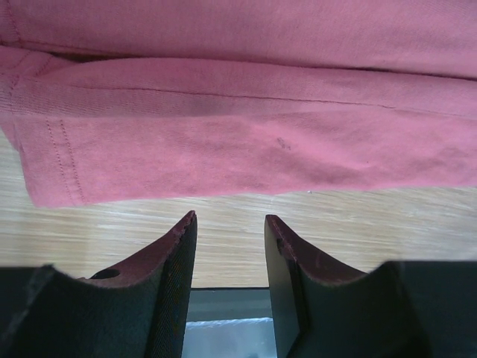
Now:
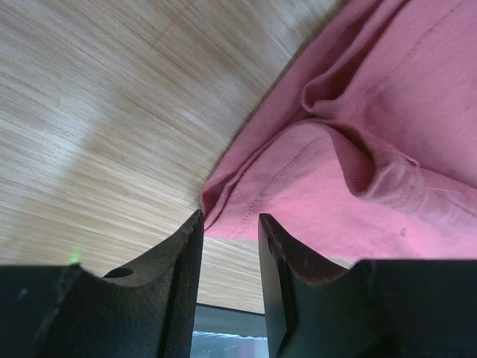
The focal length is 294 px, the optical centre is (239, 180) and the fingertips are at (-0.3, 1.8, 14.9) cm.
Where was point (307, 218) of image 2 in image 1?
[145, 158]
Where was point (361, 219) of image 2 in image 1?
[207, 142]
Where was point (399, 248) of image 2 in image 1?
[297, 164]
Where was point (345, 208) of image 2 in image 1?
[173, 133]
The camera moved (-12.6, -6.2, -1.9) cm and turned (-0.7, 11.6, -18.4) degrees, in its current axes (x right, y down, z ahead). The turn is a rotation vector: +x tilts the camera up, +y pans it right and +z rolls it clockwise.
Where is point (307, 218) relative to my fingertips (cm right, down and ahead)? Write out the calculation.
Same point in image 1: (145, 158)
Lens distortion: small
With the camera's turn undone = (145, 158) rotated by (0.7, -11.6, 18.4) degrees = (89, 111)
Shift in x = 89 − 307 = -218 px
Pixels from centre = 89 − 239 = -150 px
Depth = (focal length × move right − pixels from centre × move ahead) ÷ shift = (294 × (-12.6) − (-150) × (-1.9)) ÷ (-218) = (-3704.4 − 285) ÷ (-218) = -3989.4 ÷ (-218) = 18.3 cm
Right of the camera = (x − centre x) × depth ÷ focal length = (307 − 239) × 18.3 ÷ 294 = 4.2 cm
Down from the camera = (y − centre y) × depth ÷ focal length = (218 − 180) × 18.3 ÷ 294 = 2.4 cm
From the fingertips = (right, down, depth) − fingertips = (4.2, 2.4, 18.3) − (-0.3, 1.8, 14.9) = (4.5, 0.6, 3.4) cm
Would closing now pinch that exact spot? no
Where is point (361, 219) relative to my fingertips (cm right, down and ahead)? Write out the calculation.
Same point in image 1: (207, 142)
Lens distortion: small
With the camera's turn undone = (207, 142) rotated by (0.7, -11.6, 18.4) degrees = (161, 119)
Shift in x = 161 − 361 = -200 px
Pixels from centre = 161 − 239 = -78 px
Depth = (focal length × move right − pixels from centre × move ahead) ÷ shift = (294 × (-12.6) − (-78) × (-1.9)) ÷ (-200) = (-3704.4 − 148.2) ÷ (-200) = -3852.6 ÷ (-200) = 19.3 cm
Right of the camera = (x − centre x) × depth ÷ focal length = (361 − 239) × 19.3 ÷ 294 = 8.0 cm
Down from the camera = (y − centre y) × depth ÷ focal length = (219 − 180) × 19.3 ÷ 294 = 2.6 cm
From the fingertips = (right, down, depth) − fingertips = (8.0, 2.6, 19.3) − (-0.3, 1.8, 14.9) = (8.3, 0.8, 4.4) cm
Would closing now pinch that exact spot? no
